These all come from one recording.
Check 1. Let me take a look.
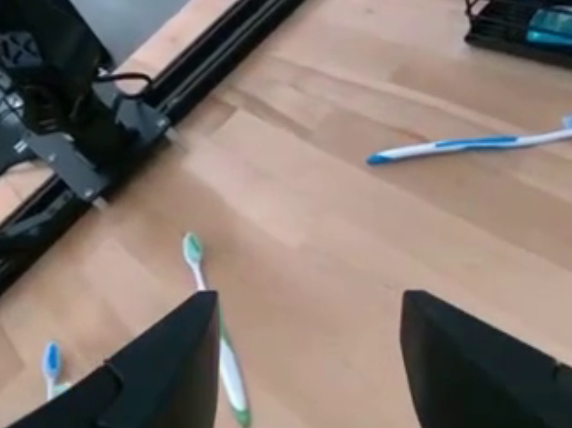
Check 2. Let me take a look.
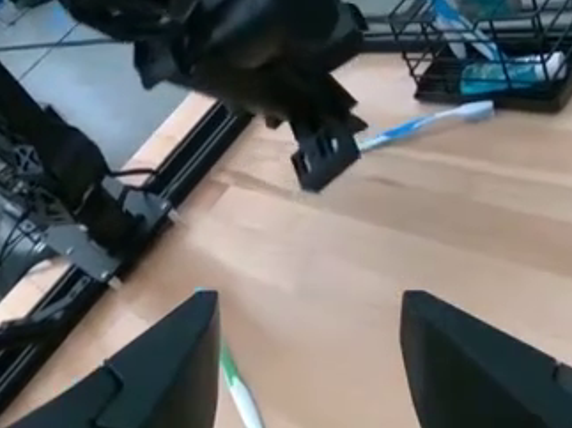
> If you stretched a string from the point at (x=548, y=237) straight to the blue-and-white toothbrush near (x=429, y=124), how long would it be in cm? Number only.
19.5
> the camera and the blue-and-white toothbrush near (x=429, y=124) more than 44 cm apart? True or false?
true
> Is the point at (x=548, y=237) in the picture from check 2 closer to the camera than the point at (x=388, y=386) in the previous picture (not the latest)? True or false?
false
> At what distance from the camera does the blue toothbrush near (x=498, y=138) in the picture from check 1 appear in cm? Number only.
46.1
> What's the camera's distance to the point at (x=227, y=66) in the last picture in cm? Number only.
39.2
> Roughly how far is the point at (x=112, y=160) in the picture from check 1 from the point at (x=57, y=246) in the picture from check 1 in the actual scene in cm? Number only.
10.9
